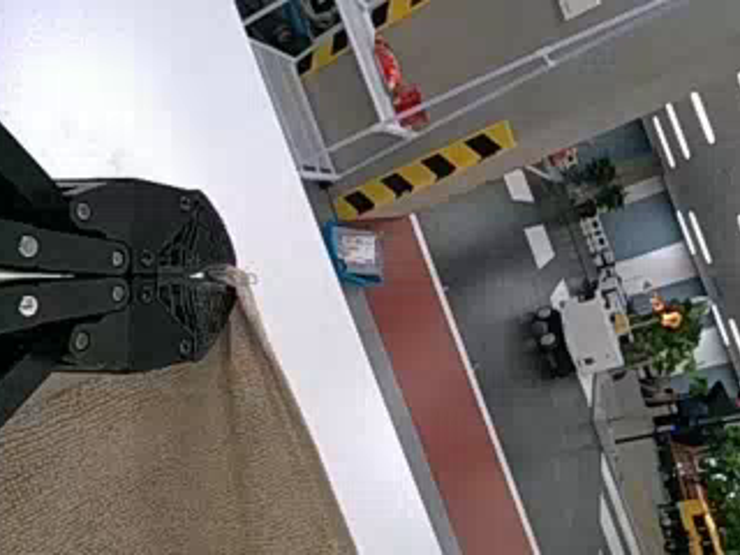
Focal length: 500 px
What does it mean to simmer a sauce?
Cook it gently just below boiling
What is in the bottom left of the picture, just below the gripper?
It is a piece of brown cloth, like a towel.
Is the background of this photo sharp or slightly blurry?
Slightly blurry
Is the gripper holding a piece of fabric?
Yes, the gripper is pinching the edge of a piece of fabric.
Which is closest to the camera between the point at (102, 461) and the point at (431, 505)? Answer in a sentence.
Of the two, the point at (102, 461) and the point at (431, 505), the one nearest the camera is the point at (102, 461).
